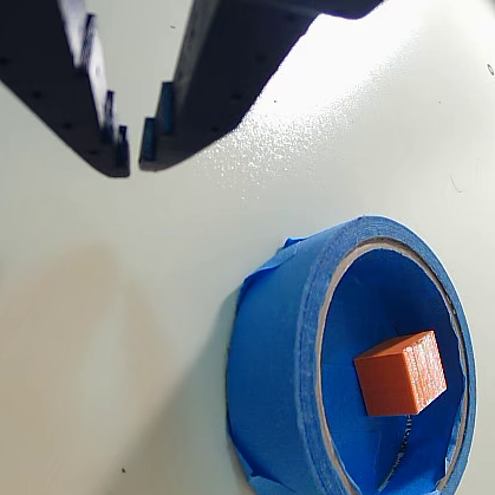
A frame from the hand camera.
the block width (real) ... 1.5 centimeters
viewer distance to the round blue bin ... 15.8 centimeters
